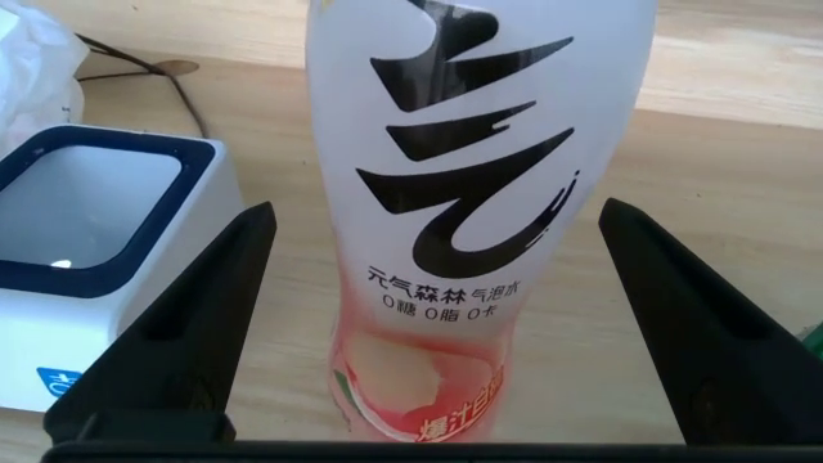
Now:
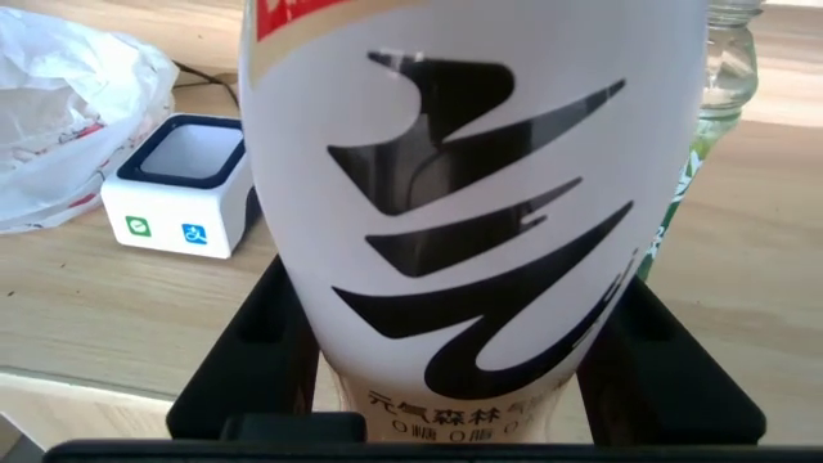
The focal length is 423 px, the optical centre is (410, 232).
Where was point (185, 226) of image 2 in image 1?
[48, 371]
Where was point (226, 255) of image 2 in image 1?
hidden
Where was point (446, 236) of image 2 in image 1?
moved
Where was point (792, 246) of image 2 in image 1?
out of view
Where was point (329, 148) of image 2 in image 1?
moved
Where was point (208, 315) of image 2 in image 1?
out of view
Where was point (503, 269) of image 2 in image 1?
moved
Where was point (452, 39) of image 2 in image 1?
out of view
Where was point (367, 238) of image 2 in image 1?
moved
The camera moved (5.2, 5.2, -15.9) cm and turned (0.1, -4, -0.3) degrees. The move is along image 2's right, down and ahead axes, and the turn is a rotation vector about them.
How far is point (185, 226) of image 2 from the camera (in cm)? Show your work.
In image 1: (48, 371)
Lens distortion: small
Corrected for the turn = (48, 371) rotated by (-0.1, 4, 0.3) degrees = (96, 363)
Parallax in y = 363 − 226 = 137 px
Pixels from centre = 363 − 232 = 131 px
Depth = (focal length × move down − pixels from centre × move ahead) / parallax = (423 × 5.2 − 131 × (-15.9)) / 137 = (2199.6 − (-2082.9)) / 137 = 4282.5 / 137 = 31.3 cm
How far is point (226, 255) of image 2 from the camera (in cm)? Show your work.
In image 1: hidden, so can't triangulate
Estimated depth ≈ 32.3 cm
